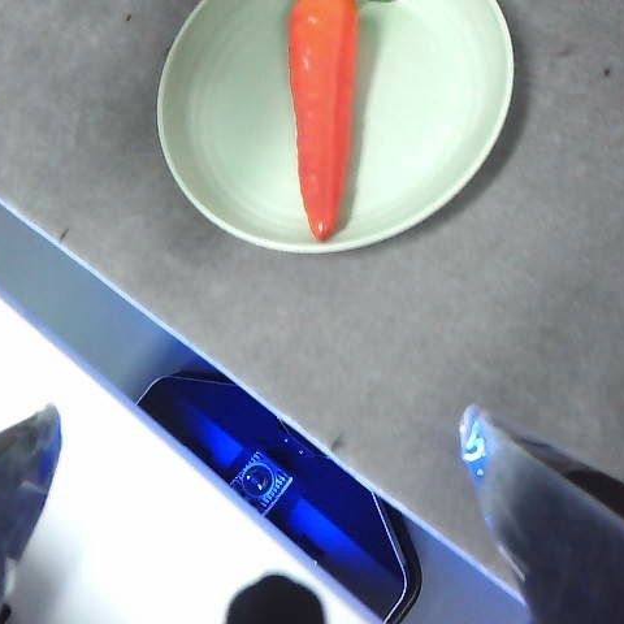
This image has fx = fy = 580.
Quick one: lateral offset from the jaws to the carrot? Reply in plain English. 3.2 cm right or so.
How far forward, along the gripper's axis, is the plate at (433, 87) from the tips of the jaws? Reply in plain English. 24.4 cm or so.
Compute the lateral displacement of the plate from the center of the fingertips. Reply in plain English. For the plate: 9.6 cm right.
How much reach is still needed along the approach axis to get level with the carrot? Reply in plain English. Estimated 25.0 cm.
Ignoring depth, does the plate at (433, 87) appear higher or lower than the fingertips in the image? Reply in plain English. In the image, the plate at (433, 87) appears higher than the fingertips.
